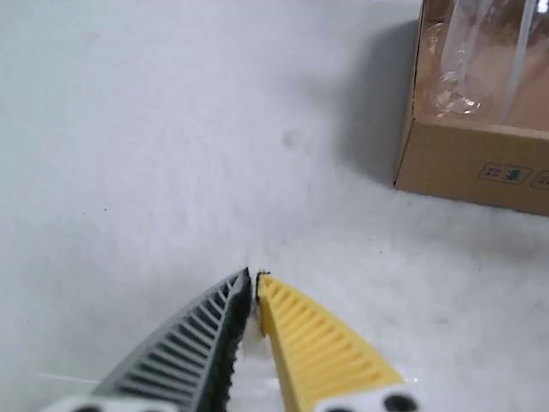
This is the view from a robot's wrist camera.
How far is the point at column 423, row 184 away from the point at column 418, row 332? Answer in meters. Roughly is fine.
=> 0.07 meters.
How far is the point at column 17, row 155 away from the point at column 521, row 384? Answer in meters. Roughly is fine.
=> 0.30 meters.
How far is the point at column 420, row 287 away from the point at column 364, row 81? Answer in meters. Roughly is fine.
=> 0.13 meters.
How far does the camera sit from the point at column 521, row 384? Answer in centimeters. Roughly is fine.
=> 15 centimeters.
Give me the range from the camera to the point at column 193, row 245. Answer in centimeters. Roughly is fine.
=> 20 centimeters.
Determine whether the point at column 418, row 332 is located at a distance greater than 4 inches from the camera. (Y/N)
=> Y.
